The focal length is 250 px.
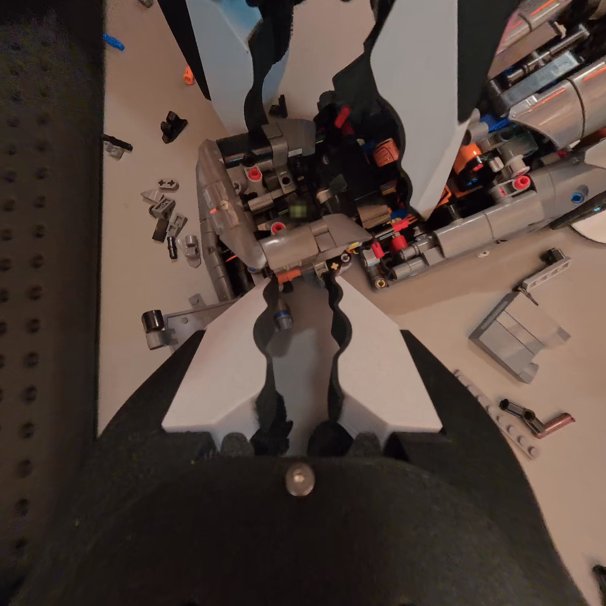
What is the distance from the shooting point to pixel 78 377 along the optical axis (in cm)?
16.9

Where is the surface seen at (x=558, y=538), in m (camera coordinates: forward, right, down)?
(0.148, 0.148, 0.137)

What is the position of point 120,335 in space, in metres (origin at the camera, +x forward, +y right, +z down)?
(0.183, -0.131, 0.024)

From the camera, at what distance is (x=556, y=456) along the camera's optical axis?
0.153 metres

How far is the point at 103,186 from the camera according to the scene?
0.198 metres

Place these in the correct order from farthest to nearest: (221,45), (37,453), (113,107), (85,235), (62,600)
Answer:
(113,107), (85,235), (37,453), (221,45), (62,600)

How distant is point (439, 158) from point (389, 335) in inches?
2.93

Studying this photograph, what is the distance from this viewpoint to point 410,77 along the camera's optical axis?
82mm

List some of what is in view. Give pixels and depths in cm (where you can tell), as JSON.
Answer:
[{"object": "long grey plate", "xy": [502, 423]}, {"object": "black perforated board", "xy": [49, 262], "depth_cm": 17.1}, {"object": "orange pin", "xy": [288, 275]}, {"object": "blue ring", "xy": [282, 318]}, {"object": "model", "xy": [295, 242], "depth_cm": 11.3}, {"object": "grey wing panel", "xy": [514, 337], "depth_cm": 15.6}]

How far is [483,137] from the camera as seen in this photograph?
0.121 m

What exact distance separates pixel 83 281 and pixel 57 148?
0.322 ft

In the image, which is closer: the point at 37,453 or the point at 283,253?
the point at 283,253

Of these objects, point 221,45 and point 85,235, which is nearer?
point 221,45

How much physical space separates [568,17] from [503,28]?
0.090 metres

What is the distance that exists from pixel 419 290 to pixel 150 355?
0.629ft

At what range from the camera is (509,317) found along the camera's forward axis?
0.513 feet

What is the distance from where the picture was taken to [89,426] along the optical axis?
6.67 inches

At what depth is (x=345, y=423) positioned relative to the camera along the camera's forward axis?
76 millimetres
